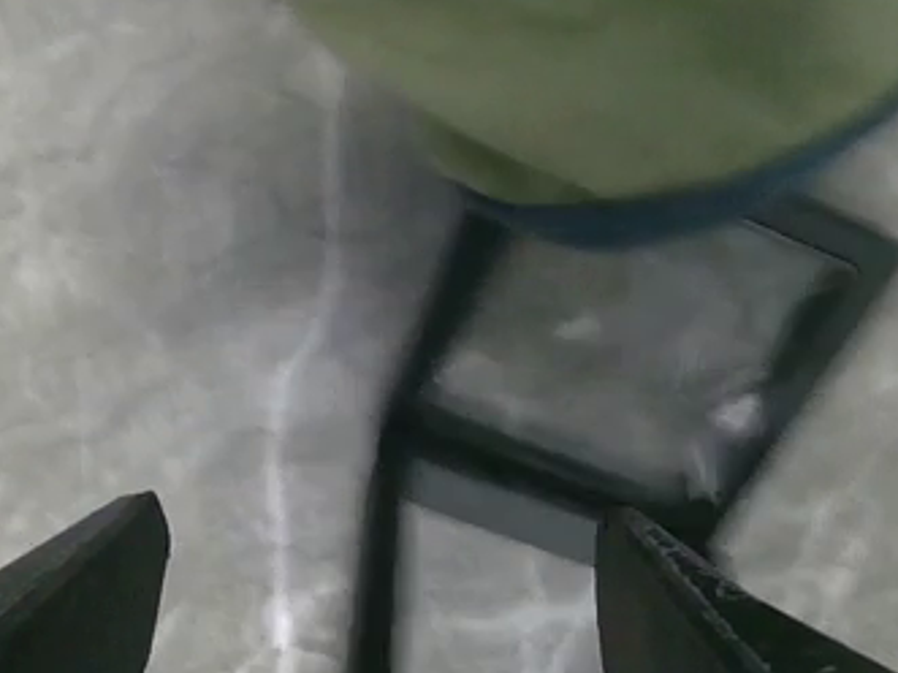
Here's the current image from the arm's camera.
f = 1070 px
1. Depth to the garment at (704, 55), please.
About 0.139 meters.
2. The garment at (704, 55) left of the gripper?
No.
